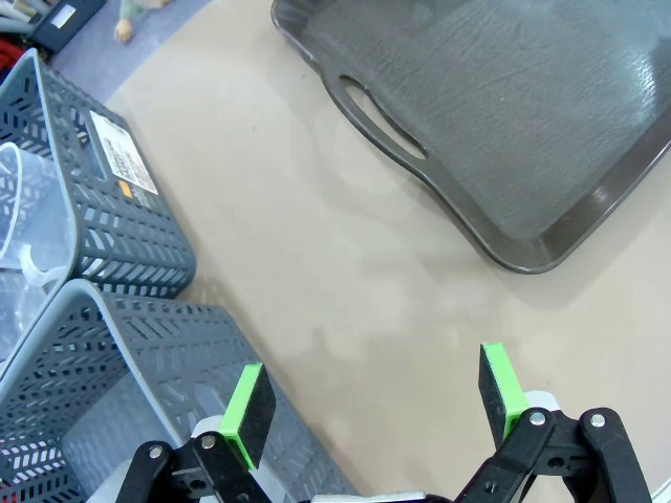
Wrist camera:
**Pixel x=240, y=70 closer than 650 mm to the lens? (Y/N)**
Y

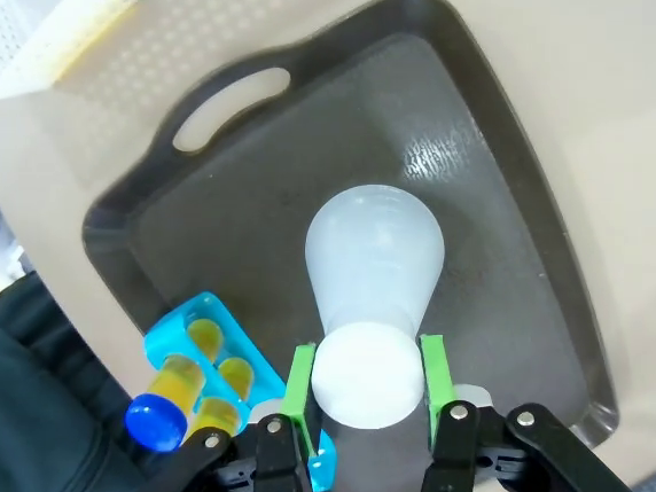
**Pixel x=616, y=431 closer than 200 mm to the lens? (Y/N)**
N

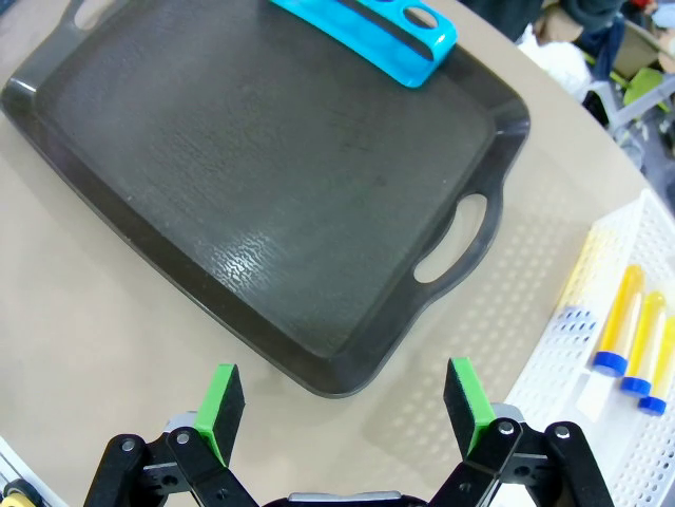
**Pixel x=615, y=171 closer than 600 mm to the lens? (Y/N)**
Y

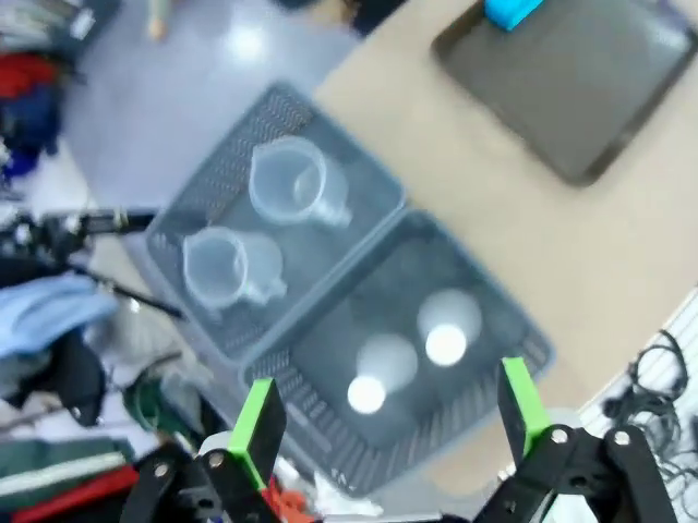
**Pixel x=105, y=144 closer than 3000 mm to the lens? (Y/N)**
Y

